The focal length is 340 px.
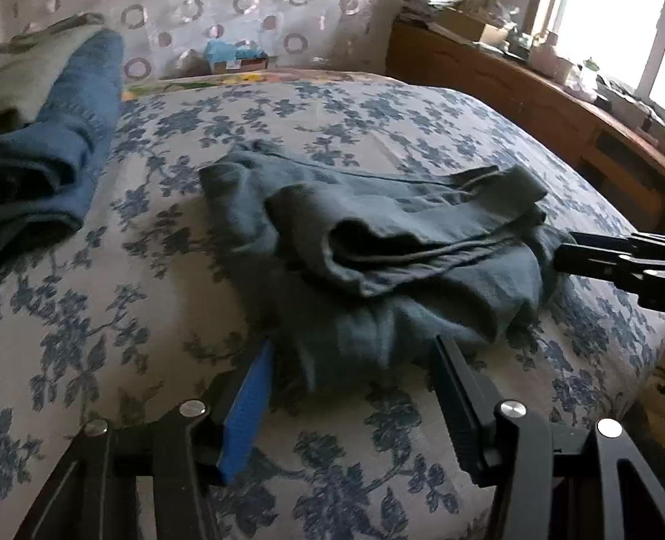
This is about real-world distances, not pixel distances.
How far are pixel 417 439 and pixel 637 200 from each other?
132.7cm

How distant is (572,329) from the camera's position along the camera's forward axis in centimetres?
17.4

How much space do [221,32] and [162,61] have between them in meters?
0.35

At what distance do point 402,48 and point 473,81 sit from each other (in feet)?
1.95

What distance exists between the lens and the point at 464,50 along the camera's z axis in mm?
1383

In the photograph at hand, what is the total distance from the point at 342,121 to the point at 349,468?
30.2 cm

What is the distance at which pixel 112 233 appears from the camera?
0.593ft

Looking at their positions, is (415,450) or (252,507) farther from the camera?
(415,450)

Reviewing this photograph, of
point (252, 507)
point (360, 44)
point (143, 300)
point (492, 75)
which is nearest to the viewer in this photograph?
point (252, 507)

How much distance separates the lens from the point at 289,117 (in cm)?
31.4

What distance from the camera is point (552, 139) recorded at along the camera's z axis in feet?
3.76

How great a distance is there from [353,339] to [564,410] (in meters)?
0.12

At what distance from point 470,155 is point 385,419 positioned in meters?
0.28

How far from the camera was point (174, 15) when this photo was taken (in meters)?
1.27

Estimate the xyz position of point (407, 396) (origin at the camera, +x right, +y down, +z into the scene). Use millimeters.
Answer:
(32, 54, 139)

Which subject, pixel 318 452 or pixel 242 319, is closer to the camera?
pixel 318 452

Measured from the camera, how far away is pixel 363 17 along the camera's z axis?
1627 mm

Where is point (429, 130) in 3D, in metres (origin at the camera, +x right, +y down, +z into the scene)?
(0.103, -0.150, 0.339)

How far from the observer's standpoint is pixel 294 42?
1.62 meters

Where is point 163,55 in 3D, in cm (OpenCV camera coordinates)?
(-90.7, -111.4, 140.2)

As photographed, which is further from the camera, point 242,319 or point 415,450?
point 242,319

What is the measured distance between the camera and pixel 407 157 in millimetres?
287

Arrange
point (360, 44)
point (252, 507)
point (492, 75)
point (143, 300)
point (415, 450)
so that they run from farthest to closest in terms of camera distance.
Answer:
1. point (360, 44)
2. point (492, 75)
3. point (143, 300)
4. point (415, 450)
5. point (252, 507)
